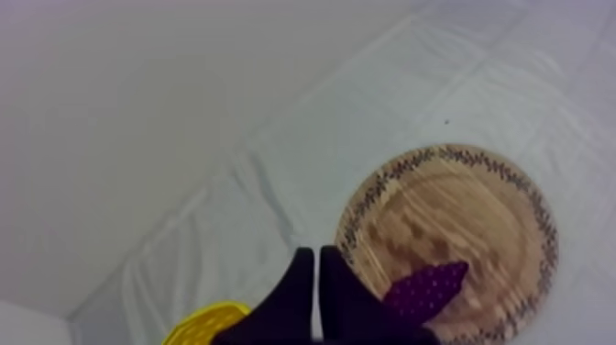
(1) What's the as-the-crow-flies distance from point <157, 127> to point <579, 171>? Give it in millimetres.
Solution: 684 mm.
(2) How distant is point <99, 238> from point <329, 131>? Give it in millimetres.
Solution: 489 mm.
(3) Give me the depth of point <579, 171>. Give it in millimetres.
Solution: 422 mm.
